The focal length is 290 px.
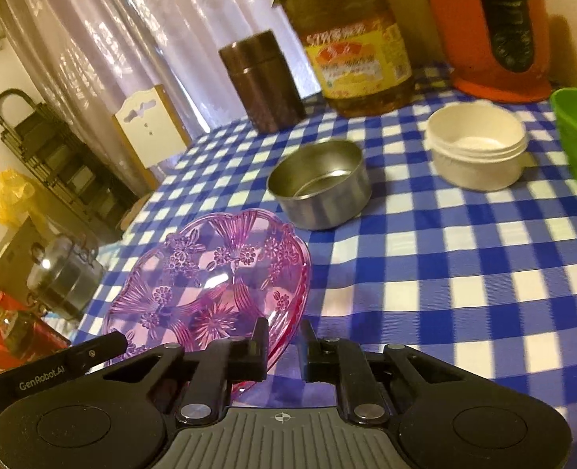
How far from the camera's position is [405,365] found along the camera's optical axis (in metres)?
0.075

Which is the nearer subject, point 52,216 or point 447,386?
point 447,386

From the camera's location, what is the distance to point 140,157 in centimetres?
146.8

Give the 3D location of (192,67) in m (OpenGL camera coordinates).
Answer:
(-0.514, 0.923, -1.380)

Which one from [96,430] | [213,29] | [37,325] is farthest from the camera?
[213,29]

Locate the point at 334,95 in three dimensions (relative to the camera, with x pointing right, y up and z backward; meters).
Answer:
(0.078, 0.233, -0.456)

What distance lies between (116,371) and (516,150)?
0.332 metres

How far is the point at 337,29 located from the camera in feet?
1.163

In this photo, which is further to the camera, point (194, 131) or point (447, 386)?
point (194, 131)

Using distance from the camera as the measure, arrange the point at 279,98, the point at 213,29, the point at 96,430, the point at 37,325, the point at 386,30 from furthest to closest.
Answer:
1. the point at 213,29
2. the point at 37,325
3. the point at 279,98
4. the point at 386,30
5. the point at 96,430

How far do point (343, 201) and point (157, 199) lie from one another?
40.4cm

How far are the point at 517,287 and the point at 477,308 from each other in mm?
41

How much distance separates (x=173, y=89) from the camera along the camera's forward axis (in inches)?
56.18

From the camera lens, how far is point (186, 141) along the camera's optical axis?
4.511 feet

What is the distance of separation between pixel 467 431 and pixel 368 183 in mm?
289

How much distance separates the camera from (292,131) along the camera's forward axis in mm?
528

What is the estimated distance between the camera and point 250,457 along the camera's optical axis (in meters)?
0.042

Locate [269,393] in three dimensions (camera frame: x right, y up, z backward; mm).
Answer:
(-14, -121, -204)

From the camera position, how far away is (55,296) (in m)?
0.761

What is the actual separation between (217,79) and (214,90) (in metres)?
0.066

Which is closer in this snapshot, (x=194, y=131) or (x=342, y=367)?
(x=342, y=367)

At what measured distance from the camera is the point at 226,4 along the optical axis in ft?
3.691

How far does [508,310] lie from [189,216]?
428 millimetres
